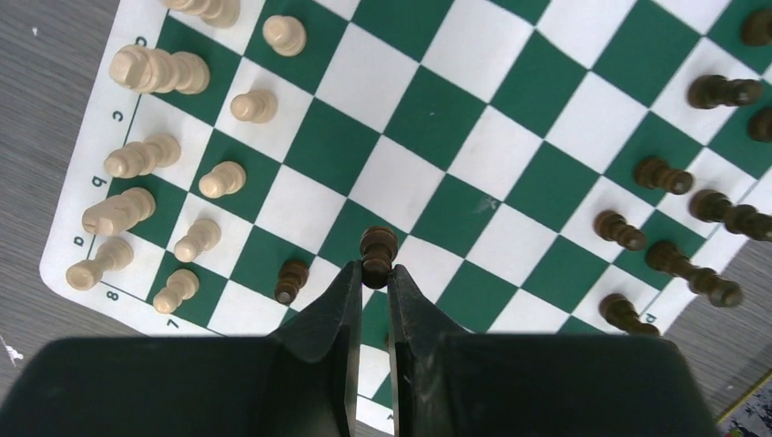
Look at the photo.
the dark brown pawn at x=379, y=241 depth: 15.1cm.
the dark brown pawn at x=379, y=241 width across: 1.3cm.
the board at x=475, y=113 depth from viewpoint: 19.0cm.
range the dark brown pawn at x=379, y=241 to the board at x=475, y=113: 8.5cm.
